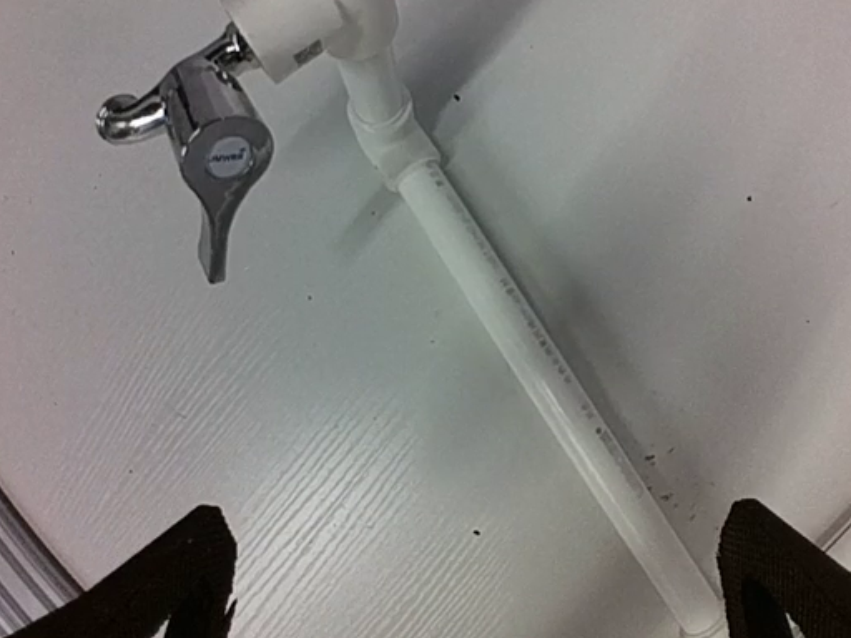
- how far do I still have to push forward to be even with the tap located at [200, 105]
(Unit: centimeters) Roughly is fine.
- 10cm.
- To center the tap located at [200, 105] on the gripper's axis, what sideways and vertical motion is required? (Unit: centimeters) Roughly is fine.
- 8cm left / 6cm up.
